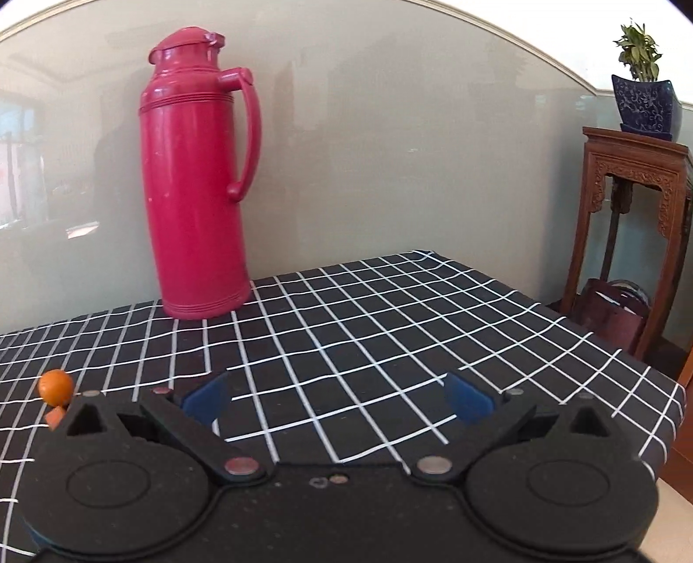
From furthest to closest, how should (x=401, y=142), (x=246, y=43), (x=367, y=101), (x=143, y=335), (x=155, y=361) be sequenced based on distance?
(x=401, y=142)
(x=367, y=101)
(x=246, y=43)
(x=143, y=335)
(x=155, y=361)

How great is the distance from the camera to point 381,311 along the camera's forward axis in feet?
1.33

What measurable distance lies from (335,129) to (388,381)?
419 millimetres

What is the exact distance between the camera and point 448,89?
1.857 feet

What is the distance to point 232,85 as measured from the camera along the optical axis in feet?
1.05

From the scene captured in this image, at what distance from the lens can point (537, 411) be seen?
7.4 centimetres

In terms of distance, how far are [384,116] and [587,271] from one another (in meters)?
0.99

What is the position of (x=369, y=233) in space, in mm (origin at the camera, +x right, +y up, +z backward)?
(42, 88, -597)

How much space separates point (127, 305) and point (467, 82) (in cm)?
78.9

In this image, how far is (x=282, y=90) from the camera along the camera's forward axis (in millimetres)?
452

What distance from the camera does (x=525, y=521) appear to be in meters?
0.04

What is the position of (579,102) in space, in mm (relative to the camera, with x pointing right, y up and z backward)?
(778, 609, -759)

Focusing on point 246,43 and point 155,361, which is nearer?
point 155,361

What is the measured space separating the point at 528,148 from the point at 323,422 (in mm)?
826

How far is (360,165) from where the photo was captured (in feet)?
1.80

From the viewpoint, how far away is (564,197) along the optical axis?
835 millimetres

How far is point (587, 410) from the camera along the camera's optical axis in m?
0.07

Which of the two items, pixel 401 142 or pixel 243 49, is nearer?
pixel 243 49

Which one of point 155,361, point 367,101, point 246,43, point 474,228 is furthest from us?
point 474,228

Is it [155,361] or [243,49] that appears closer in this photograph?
[155,361]

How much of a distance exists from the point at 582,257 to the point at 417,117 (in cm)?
59.1

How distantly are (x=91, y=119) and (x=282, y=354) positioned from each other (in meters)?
0.46

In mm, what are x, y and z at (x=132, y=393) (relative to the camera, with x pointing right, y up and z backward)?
(-205, -106, -249)
